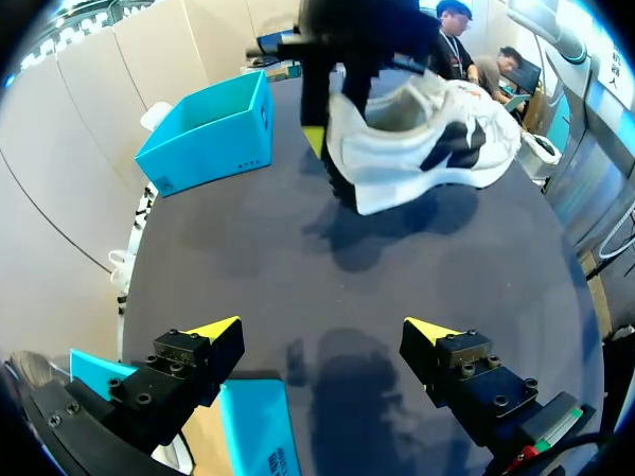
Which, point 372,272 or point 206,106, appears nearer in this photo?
point 372,272

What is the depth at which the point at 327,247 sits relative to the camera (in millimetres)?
338

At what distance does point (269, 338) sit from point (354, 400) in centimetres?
13.6

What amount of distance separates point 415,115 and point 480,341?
7.78 inches

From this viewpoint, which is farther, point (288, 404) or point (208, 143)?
point (208, 143)

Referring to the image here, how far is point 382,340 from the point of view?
254mm

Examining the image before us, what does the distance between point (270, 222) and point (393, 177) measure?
236mm

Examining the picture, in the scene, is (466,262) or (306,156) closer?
(466,262)

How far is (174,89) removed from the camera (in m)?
1.627

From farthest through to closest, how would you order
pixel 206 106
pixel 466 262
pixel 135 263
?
1. pixel 206 106
2. pixel 135 263
3. pixel 466 262

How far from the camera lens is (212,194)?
442mm

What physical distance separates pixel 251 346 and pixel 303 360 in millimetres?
74

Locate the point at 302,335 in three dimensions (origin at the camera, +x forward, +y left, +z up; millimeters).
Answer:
(271, 20, -126)

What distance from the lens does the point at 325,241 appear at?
0.343 metres

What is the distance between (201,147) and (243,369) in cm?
40.6

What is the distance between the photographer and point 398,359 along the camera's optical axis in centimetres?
23.7

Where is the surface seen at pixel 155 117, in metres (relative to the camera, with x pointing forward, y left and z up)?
(1.200, 1.261, 0.923)

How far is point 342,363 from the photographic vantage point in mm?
245

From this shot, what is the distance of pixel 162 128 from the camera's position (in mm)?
457

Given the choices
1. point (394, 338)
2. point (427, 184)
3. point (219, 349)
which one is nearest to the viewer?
point (219, 349)

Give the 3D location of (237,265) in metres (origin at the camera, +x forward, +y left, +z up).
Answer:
(0.340, 0.126, -0.044)

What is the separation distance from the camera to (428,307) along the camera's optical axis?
26.6cm

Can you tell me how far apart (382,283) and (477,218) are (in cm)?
22.3
